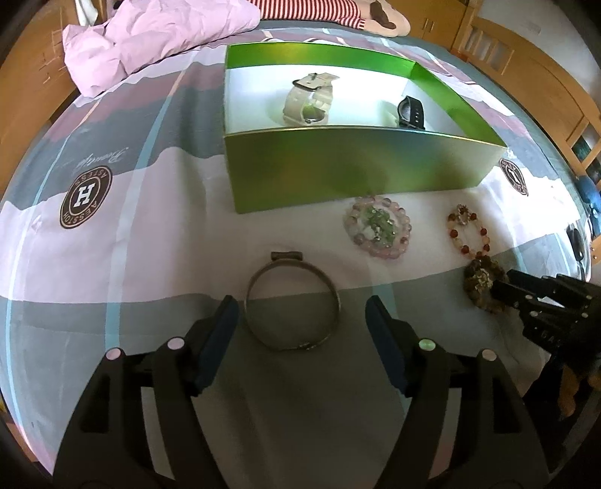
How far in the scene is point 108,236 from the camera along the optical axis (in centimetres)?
14.5

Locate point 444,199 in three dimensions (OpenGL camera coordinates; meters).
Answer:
(0.148, 0.040, -0.201)

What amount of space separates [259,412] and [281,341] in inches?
1.87

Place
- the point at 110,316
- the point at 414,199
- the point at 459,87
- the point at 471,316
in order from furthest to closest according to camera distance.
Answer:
the point at 459,87 → the point at 414,199 → the point at 471,316 → the point at 110,316

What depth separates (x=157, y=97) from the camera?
9.76 inches

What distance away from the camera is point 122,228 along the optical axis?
150 millimetres

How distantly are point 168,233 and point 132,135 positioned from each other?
0.170 meters

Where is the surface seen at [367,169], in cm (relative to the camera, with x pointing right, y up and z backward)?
(4.7, 4.9, -15.4)

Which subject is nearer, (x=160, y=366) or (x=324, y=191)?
(x=160, y=366)

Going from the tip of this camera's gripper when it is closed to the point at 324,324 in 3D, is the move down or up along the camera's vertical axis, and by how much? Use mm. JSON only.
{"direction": "down", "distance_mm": 19}

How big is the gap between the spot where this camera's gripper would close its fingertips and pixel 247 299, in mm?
35

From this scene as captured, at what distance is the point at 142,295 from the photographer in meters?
0.129

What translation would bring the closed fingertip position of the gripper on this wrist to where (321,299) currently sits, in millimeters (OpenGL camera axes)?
(14, -4, -14)

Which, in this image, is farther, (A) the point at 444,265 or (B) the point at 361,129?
(A) the point at 444,265

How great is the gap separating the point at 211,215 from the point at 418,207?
17.7 centimetres

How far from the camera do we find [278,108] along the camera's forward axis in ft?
0.784

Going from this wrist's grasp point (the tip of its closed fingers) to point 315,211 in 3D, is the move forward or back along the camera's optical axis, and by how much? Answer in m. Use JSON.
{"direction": "forward", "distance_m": 0.045}

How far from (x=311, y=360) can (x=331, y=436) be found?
54 millimetres

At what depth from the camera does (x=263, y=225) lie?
16.6 cm

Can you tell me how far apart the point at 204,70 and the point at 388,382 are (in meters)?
0.473

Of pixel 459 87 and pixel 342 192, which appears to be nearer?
pixel 342 192

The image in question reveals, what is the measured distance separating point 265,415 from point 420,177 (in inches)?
8.40

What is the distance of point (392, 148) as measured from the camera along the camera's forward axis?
138 millimetres

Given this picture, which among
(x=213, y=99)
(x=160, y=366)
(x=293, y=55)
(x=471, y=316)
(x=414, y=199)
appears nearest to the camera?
(x=160, y=366)

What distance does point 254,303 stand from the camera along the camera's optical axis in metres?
0.139

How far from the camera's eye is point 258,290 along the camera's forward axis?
14.3 cm

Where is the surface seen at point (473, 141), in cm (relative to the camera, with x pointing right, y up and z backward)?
(14.7, 8.2, -14.3)
